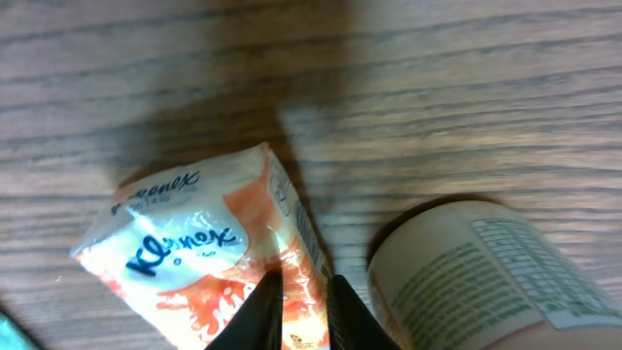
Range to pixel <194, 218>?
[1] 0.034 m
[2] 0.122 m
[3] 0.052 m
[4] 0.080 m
4
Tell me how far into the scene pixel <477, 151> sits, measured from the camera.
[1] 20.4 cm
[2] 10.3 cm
2
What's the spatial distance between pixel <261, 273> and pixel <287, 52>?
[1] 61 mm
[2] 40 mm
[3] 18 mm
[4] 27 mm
1
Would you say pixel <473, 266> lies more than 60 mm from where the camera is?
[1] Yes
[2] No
1
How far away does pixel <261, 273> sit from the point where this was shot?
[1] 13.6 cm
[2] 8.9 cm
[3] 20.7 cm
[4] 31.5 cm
2
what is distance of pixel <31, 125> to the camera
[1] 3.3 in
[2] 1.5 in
1
